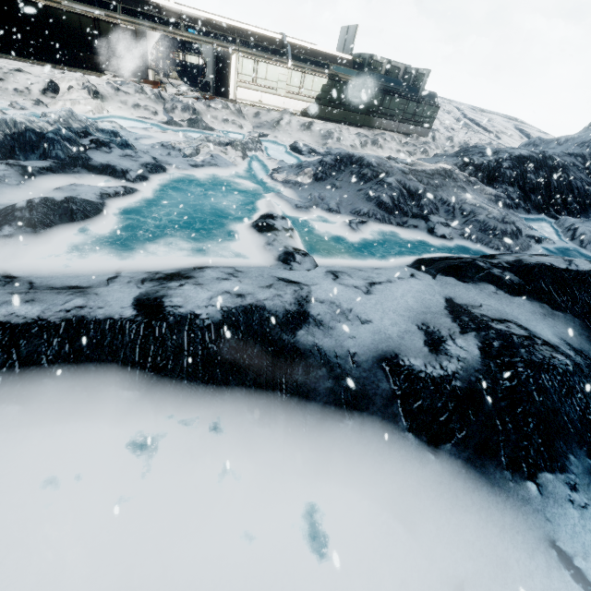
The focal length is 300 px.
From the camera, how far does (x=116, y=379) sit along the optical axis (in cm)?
374

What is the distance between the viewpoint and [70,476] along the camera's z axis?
3006 millimetres

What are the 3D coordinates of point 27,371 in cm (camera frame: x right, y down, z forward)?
(-320, 91, 353)

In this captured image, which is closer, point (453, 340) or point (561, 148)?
point (453, 340)

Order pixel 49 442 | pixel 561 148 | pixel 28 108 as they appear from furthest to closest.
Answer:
pixel 561 148 > pixel 28 108 > pixel 49 442

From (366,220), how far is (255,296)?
6508 millimetres

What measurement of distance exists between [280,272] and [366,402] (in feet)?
10.1

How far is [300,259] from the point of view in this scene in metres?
6.79

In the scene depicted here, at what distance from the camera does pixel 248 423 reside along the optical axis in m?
3.67

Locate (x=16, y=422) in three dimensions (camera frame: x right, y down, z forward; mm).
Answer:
(-3043, 1383, 3219)

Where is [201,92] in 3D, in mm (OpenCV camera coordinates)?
(-6433, -13912, 20281)

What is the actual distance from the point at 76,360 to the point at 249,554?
9.85ft

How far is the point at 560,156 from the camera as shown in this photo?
71.4 feet

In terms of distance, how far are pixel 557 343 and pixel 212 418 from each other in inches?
237

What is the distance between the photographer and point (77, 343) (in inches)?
151

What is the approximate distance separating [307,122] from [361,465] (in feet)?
72.3

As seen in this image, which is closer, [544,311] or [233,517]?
[233,517]

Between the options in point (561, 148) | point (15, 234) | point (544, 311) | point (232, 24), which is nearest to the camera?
point (15, 234)

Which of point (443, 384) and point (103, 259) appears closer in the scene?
point (443, 384)

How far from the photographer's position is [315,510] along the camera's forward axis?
3189mm

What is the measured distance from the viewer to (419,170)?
1251cm

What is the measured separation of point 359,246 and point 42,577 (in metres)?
8.49

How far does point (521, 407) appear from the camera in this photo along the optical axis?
13.6 feet
